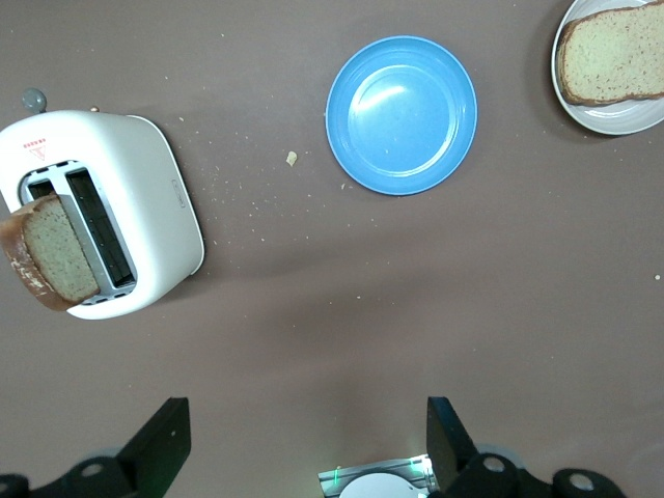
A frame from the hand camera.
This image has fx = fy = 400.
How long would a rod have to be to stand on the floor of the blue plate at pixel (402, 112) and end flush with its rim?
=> 1.3 centimeters
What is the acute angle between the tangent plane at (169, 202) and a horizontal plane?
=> 90 degrees
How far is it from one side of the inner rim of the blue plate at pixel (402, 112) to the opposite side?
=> 18.6 centimeters
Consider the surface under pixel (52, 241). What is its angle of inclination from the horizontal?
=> 86 degrees
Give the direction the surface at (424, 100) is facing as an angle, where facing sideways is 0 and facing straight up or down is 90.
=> 87 degrees
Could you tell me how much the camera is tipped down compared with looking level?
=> 76 degrees
